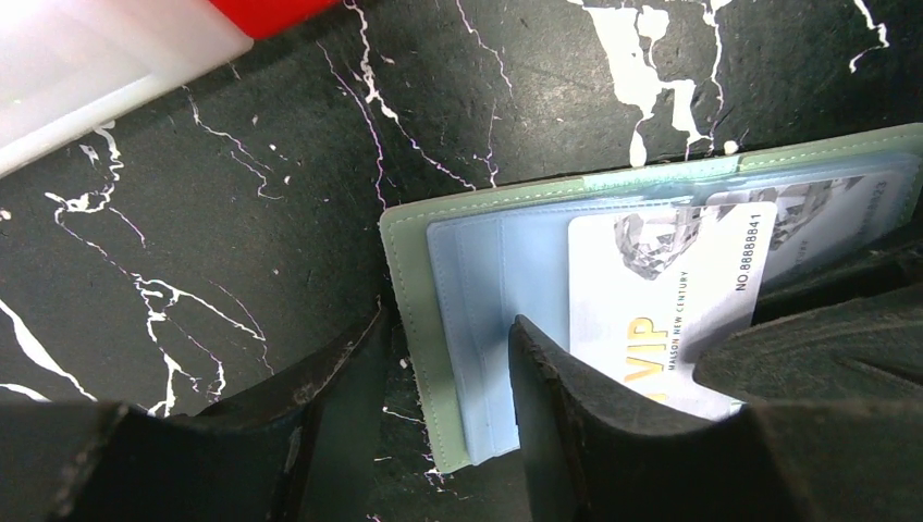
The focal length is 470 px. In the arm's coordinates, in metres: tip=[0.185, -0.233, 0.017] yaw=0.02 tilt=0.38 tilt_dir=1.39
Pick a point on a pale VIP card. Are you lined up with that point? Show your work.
Pale VIP card: pixel (667, 263)
Going straight down, the gripper lands at: (445, 321)
Error right in the image ≈ 0.065 m
Error up in the image ≈ 0.022 m
Image right, in the arm's axes = (cos(yaw), sin(yaw)) = (cos(0.02), sin(0.02)) = (1.000, 0.020)
Image up, in the arm's axes = (-sin(yaw), cos(yaw)) = (-0.020, 1.000)
Move = error right × image right + error up × image up = 0.065 × (1.000, 0.020) + 0.022 × (-0.020, 1.000) = (0.065, 0.023) m
Goal = tip + move = (0.185, -0.233) + (0.065, 0.023) = (0.250, -0.210) m
Length of the move = √(0.065² + 0.023²) = 0.069 m
Lined up (within 0.02 m)? 0.069 ≥ 0.02, so no
